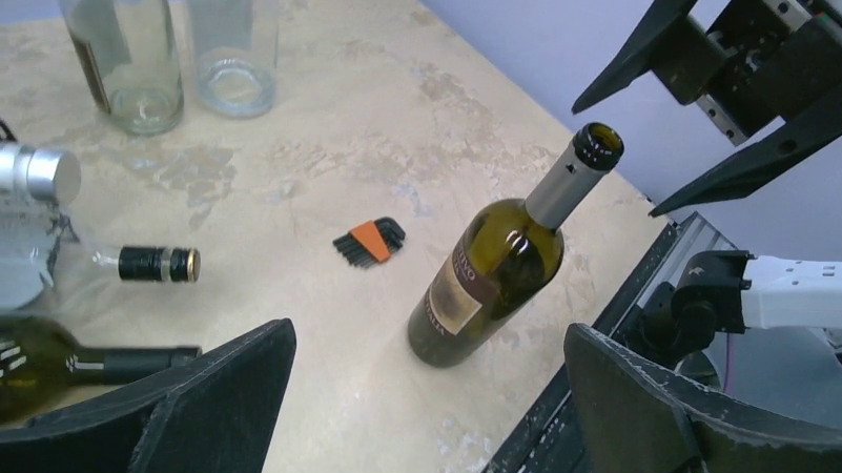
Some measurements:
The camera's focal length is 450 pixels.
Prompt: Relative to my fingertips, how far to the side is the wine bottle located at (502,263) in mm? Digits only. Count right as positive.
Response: 43

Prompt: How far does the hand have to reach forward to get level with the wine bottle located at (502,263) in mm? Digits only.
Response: 125

